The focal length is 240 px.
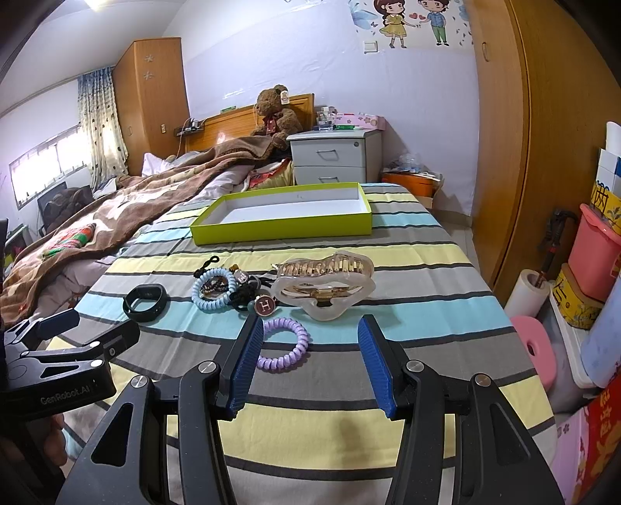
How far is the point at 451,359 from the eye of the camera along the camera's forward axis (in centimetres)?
15.3

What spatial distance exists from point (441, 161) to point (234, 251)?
1406mm

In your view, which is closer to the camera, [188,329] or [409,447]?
[409,447]

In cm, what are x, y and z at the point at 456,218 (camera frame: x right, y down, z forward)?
(96.5, -27.7, 133.2)

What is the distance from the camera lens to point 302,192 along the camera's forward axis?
45.0cm

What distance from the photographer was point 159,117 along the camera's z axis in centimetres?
165.4

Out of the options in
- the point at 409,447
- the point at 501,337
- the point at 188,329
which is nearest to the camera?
the point at 409,447

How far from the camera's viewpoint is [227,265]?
0.981 ft

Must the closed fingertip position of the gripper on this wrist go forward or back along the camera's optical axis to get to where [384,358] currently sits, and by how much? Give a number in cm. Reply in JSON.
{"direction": "back", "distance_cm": 4.8}

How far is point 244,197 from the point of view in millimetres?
460

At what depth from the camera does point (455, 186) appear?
124.6 cm

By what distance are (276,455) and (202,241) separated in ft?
1.06

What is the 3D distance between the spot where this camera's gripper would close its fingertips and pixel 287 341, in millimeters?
74

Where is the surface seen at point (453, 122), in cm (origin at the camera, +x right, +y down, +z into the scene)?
(85.1, -81.4, 104.7)

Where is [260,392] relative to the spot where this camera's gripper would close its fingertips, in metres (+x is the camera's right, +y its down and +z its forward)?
(-0.037, 0.060, 0.024)

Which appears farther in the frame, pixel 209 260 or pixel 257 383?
pixel 209 260

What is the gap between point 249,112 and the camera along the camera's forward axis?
1.56 metres

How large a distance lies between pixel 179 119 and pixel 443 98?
230.4 cm

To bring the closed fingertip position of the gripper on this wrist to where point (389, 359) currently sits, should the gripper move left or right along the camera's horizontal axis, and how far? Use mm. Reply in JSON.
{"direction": "right", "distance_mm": 29}

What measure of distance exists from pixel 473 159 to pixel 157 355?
162.0cm

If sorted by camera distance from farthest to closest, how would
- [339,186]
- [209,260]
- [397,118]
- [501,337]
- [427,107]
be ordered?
[397,118] → [427,107] → [339,186] → [209,260] → [501,337]

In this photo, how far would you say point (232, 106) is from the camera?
65.64 inches

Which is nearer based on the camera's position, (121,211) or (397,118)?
(121,211)

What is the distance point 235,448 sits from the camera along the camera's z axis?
0.377 feet

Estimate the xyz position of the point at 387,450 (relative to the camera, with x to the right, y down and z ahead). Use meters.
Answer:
(0.048, 0.116, 0.107)

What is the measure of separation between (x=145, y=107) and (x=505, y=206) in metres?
2.67

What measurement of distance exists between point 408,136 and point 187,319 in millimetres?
1494
